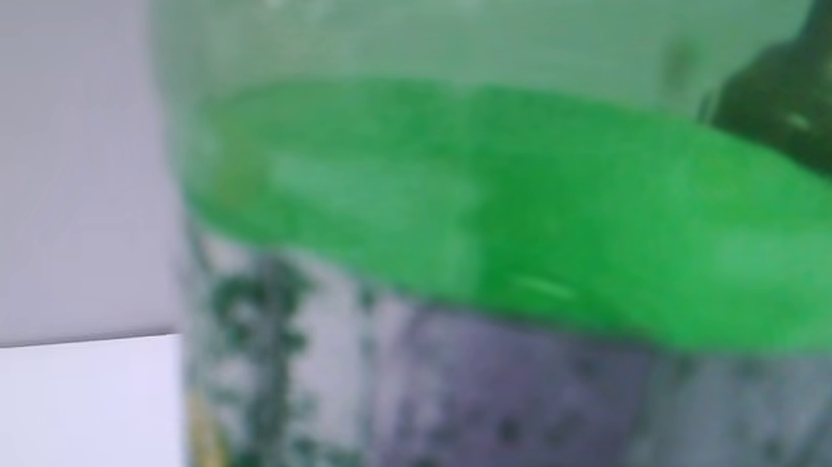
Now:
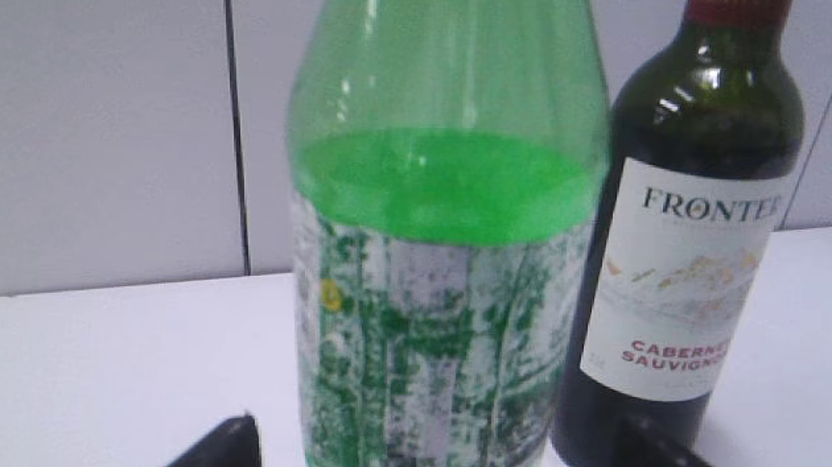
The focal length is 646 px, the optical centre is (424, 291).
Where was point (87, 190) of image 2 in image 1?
[18, 226]
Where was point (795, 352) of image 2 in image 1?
out of view
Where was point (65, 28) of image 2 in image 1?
out of view
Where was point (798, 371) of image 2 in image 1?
out of view
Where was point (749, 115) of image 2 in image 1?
out of view
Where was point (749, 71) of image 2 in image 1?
out of view
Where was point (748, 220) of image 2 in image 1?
out of view
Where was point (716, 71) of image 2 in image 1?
out of view
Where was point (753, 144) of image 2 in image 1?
out of view
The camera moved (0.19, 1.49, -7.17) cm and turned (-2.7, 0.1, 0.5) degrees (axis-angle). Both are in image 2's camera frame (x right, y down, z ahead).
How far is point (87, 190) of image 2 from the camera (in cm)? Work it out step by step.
Same point in image 1: (18, 226)
Lens distortion: small
With the camera's turn undone = (18, 226) rotated by (2.7, -0.1, -0.5) degrees = (13, 199)
Shift in x = 13 − 87 = -74 px
Pixels from centre = 13 − 424 = -411 px
Depth = (focal length × move right − pixels from centre × move ahead) ÷ shift = (646 × 0.19 − (-411) × (-7.17)) ÷ (-74) = (122.74 − 2946.87) ÷ (-74) = -2824.13 ÷ (-74) = 38.2 cm
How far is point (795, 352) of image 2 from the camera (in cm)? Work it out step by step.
Same point in image 1: out of view, so can't triangulate
Depth by eye ≈ 38.8 cm
